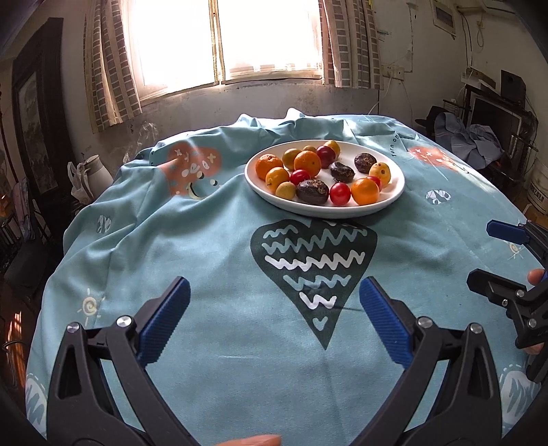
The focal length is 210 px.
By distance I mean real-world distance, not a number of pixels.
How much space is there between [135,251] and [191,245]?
0.264 ft

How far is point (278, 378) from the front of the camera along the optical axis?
12.6 cm

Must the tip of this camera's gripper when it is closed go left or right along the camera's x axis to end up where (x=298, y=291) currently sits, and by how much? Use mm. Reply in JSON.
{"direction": "right", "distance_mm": 24}

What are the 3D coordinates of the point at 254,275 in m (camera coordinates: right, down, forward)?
(-0.020, 0.058, 0.207)

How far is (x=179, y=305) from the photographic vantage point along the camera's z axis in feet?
0.304

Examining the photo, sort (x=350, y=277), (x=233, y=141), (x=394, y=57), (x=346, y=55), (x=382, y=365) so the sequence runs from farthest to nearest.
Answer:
(x=394, y=57) → (x=346, y=55) → (x=233, y=141) → (x=350, y=277) → (x=382, y=365)

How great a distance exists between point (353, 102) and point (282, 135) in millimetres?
899

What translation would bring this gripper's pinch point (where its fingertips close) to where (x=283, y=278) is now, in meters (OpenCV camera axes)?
(0.010, 0.025, 0.071)

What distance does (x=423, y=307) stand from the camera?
0.154 meters

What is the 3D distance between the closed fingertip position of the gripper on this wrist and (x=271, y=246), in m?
0.099

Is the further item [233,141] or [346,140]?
[346,140]

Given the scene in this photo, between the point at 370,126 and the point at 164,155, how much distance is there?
48.7 centimetres

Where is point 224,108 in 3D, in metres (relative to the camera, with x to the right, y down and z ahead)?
(-0.261, -0.583, 0.994)

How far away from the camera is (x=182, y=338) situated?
0.152 m

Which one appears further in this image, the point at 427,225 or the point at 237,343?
the point at 427,225

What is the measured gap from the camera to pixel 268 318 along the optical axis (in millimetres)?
169

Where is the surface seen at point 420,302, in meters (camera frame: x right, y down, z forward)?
(0.146, 0.084, 0.159)

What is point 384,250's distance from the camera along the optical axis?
0.675 ft

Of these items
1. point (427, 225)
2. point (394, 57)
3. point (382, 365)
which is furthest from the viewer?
point (394, 57)

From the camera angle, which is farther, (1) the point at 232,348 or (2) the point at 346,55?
(2) the point at 346,55

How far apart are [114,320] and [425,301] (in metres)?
0.325

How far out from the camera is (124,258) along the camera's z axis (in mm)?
216

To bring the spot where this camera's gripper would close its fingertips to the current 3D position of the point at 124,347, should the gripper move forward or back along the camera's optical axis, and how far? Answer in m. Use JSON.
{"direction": "back", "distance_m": 0.082}

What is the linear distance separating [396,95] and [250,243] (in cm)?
134.8

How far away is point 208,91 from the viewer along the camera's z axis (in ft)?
3.036

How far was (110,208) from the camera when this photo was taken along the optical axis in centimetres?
26.5

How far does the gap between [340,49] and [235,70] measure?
53.4 cm
